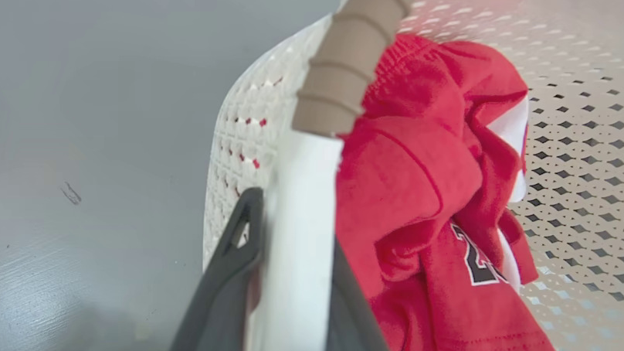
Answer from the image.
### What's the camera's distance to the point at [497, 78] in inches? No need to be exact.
7

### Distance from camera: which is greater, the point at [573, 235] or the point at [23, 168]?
point at [23, 168]

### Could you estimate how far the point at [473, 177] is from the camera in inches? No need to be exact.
6

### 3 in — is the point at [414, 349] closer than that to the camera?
No

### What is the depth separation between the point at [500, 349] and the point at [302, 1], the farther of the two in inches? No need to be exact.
9

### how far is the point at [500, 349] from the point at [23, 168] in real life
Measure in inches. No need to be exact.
15

